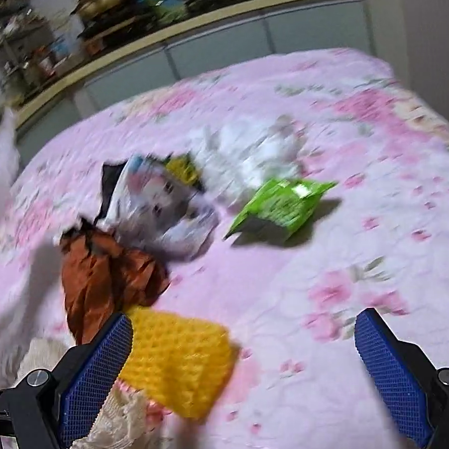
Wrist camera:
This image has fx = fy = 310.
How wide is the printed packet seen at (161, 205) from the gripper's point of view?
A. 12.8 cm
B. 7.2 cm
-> B
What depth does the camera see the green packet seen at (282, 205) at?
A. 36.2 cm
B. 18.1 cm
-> B
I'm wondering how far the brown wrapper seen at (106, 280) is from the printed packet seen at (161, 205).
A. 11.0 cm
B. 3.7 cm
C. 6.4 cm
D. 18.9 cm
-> C
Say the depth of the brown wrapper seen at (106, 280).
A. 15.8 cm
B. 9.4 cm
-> A
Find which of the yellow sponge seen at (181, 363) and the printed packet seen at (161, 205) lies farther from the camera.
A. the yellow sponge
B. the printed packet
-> B
